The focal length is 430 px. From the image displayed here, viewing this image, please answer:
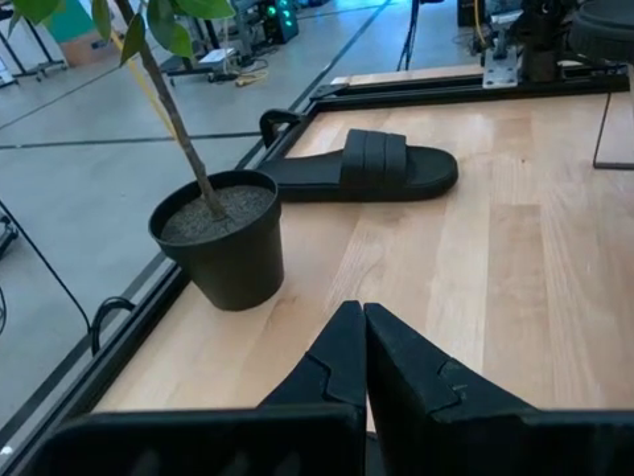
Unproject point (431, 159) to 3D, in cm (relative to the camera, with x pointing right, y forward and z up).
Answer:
(13.6, 50.9, 9.4)

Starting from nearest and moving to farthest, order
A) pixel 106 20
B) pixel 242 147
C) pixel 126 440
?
pixel 126 440 < pixel 106 20 < pixel 242 147

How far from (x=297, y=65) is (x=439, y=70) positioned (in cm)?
345.8

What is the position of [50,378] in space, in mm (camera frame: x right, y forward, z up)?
(-983, 1575, -520)

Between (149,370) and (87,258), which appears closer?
(149,370)

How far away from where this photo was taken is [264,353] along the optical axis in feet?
1.198

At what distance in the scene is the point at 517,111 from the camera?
614 millimetres

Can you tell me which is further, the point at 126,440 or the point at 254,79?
the point at 254,79

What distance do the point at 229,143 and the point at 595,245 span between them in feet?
9.070

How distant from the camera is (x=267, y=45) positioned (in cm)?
476.1

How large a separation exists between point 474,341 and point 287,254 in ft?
0.708

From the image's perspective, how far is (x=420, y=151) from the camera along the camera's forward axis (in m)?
0.529

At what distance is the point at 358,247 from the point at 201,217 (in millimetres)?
162

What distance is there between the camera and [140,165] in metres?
2.928

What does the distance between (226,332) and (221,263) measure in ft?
0.239

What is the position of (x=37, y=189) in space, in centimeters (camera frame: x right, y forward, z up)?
(-193.8, 297.5, 33.5)

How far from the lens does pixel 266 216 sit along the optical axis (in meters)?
0.365

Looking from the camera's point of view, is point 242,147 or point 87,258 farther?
point 242,147

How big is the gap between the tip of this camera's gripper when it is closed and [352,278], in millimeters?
308

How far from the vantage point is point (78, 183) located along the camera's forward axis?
2.917 meters

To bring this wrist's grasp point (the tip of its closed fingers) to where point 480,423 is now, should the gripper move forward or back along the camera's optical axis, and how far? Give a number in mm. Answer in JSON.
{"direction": "back", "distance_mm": 65}

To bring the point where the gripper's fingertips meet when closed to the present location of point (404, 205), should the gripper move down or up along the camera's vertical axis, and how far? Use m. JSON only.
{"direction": "up", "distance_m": 0.057}

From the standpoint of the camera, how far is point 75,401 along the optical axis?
1.141 feet

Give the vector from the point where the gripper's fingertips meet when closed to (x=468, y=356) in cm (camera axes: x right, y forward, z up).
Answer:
(10.3, 21.2, -7.0)

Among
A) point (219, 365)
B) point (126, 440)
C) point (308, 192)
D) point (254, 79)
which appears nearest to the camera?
point (126, 440)

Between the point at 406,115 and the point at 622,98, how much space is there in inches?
11.72

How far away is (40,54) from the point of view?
5661 mm
